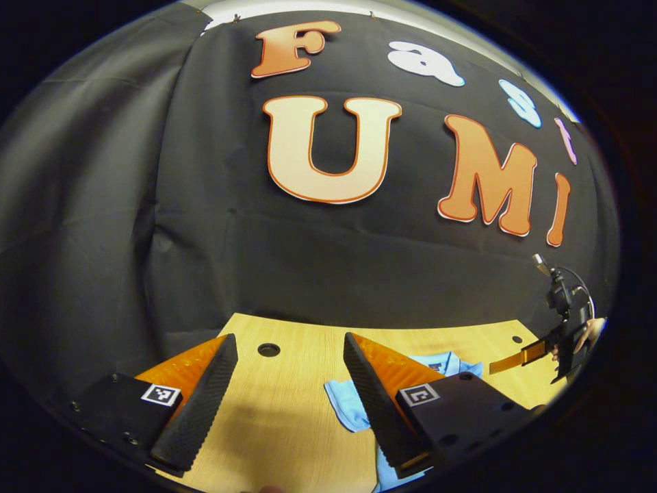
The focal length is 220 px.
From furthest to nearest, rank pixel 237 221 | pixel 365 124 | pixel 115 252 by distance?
1. pixel 237 221
2. pixel 365 124
3. pixel 115 252

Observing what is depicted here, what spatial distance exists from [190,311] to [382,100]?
0.803 m

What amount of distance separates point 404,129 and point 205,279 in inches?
26.01

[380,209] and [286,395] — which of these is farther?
[380,209]

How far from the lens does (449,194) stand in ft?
1.507

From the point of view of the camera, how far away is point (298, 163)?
47.7 cm

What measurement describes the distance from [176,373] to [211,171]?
532mm

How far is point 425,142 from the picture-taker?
0.425 meters

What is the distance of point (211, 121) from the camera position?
0.427m

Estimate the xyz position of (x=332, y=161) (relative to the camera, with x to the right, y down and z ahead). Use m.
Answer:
(0.015, -0.221, 0.474)

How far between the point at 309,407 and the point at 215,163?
2.166 feet

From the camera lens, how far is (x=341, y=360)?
1.527 ft

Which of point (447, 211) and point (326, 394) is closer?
point (326, 394)

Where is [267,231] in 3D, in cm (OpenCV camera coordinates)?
(-15.0, -4.4, 52.4)

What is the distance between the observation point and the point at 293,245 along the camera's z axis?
53.3 centimetres

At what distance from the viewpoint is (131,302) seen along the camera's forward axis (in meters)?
0.338

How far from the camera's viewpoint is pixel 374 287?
0.564m

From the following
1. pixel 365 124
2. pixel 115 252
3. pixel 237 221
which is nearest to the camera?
pixel 115 252

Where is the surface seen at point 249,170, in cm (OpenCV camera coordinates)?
(-18.9, -21.8, 48.7)

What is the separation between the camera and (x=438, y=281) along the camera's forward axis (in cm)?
55.2

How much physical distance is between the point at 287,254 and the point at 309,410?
1.354 feet

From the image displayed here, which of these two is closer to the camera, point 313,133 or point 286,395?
point 286,395

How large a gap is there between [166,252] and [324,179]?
441mm
